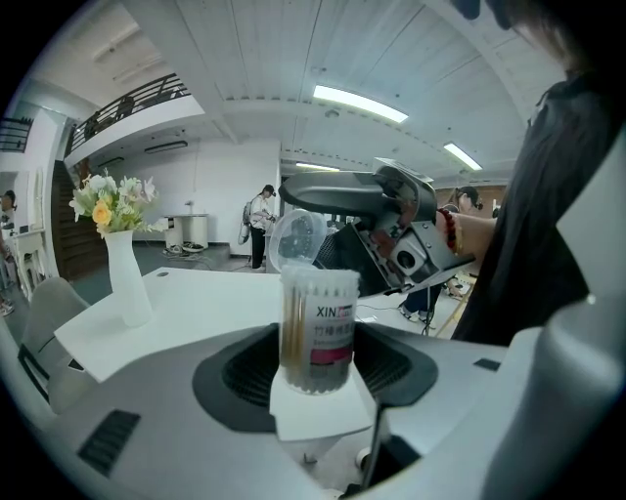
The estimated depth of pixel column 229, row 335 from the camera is 8.1 centimetres.
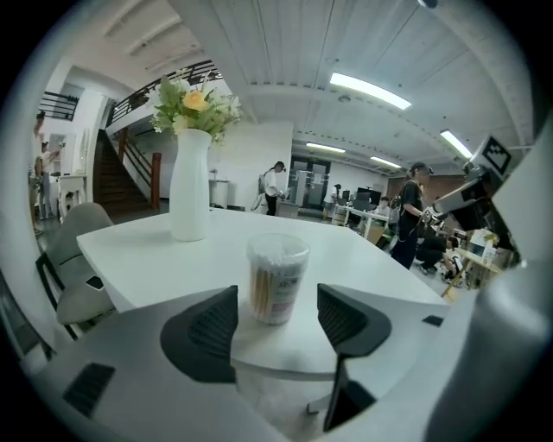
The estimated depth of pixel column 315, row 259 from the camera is 25.9 centimetres.
